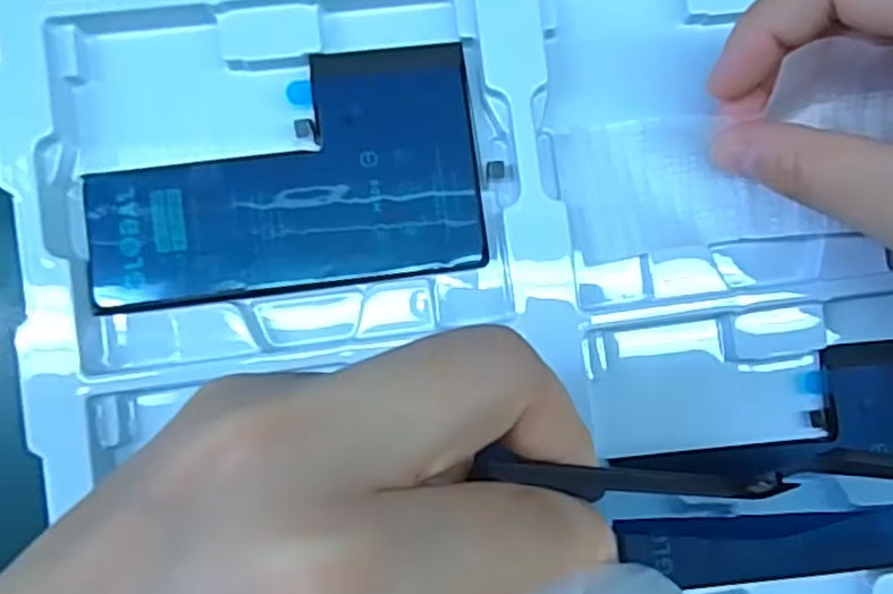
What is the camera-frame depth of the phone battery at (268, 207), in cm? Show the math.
Edges: (83, 205), (476, 152)
Actual size parallel to the image plane ~ 11.2 cm
Size in the image = sqrt((476 - 83)**2 + (205 - 152)**2) = 397 px
Focal length ~ 760 px
Depth = focal length * actual size / size in the image = 760 * 11.2 / 397 = 21.4 cm
